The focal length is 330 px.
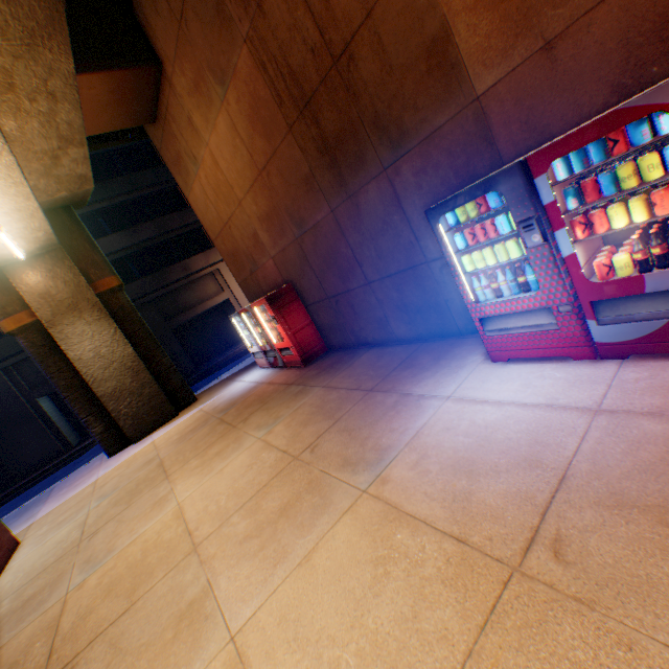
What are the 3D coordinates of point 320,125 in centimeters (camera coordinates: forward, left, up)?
(530, 22, 330)

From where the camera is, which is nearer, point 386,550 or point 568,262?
point 386,550

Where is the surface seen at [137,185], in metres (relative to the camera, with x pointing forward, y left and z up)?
(21.23, 12.51, 9.46)

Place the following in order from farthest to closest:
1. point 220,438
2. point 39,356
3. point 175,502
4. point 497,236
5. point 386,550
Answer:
point 39,356, point 220,438, point 175,502, point 497,236, point 386,550

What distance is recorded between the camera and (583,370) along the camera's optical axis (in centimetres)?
321

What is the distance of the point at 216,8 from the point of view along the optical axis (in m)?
5.60

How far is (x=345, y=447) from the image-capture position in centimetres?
410

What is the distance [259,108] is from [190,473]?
6671 mm

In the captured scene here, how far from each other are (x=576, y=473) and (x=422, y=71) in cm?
431

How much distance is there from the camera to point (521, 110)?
3.37m

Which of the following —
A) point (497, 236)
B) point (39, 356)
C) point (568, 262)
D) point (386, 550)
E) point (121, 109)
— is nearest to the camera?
point (386, 550)

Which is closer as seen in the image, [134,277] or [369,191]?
[369,191]

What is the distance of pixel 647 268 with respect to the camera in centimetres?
268

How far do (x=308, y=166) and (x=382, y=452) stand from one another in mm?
4951

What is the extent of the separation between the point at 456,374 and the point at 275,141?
17.3 ft

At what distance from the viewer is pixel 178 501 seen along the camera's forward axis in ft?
16.8

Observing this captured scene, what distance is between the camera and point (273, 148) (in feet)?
21.0

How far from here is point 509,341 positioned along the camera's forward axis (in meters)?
3.86

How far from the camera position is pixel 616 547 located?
5.95 feet

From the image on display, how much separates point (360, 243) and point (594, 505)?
492cm

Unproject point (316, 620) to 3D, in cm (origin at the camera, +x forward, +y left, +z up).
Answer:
(229, 13, -196)

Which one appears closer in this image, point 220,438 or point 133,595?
point 133,595

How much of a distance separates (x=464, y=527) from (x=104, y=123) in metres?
11.2
